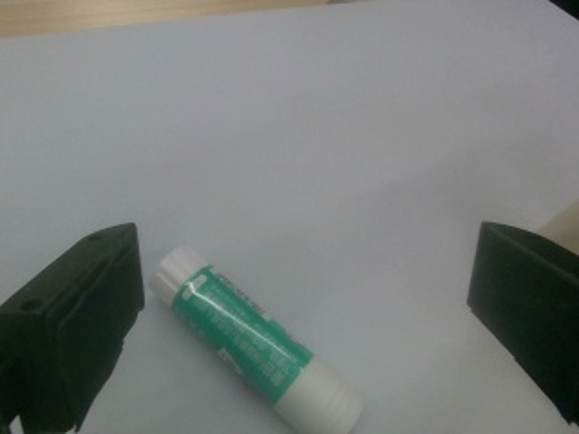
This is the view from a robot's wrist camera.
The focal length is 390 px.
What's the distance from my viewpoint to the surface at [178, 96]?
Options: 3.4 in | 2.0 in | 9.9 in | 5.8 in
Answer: 9.9 in
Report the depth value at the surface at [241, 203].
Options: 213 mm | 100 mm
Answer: 213 mm
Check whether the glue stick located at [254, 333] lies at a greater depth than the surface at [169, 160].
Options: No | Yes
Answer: No
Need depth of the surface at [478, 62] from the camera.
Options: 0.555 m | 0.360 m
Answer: 0.360 m
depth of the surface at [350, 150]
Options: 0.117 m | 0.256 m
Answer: 0.256 m
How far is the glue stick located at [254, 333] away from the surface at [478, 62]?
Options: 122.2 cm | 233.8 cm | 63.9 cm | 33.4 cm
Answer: 33.4 cm
